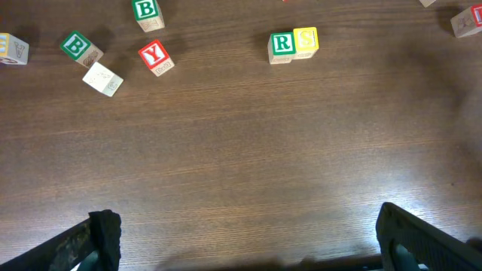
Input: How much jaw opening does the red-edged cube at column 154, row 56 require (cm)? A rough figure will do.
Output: 3cm
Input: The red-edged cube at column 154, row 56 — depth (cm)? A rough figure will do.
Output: 31cm
